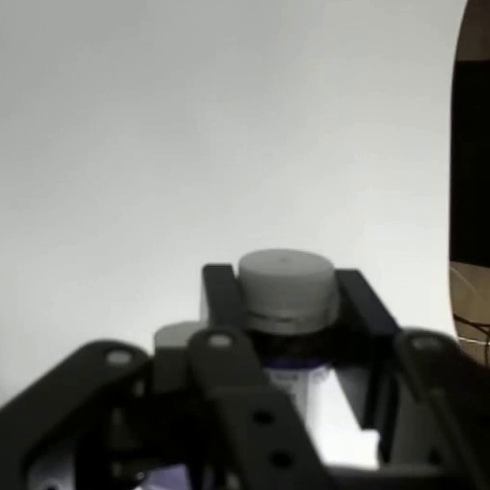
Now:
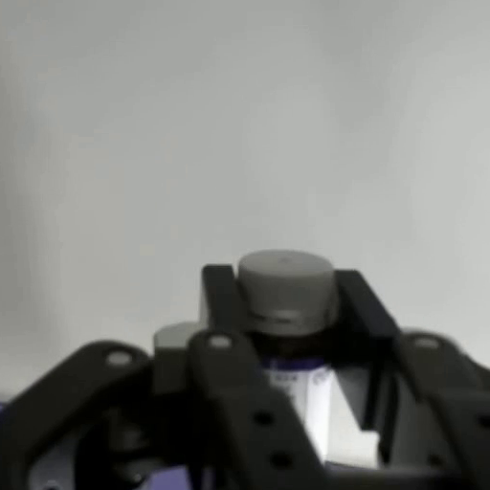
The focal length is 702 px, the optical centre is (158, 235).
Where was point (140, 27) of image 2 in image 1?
out of view
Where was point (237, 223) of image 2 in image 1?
out of view
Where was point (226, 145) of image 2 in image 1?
out of view
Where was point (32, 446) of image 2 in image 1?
on the gripper
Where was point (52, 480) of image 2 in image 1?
on the gripper
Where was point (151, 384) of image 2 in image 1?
on the gripper
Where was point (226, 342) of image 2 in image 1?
on the gripper
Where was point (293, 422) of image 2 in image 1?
on the gripper
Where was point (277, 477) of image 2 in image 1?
on the gripper
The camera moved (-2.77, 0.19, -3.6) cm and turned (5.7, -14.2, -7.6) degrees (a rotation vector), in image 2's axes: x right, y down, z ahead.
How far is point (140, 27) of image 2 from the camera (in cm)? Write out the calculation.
Match in image 1: out of view, so can't triangulate
Depth by eye ≈ 23.2 cm
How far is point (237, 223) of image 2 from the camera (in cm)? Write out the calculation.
Match in image 1: out of view, so can't triangulate
Depth by eye ≈ 25.4 cm
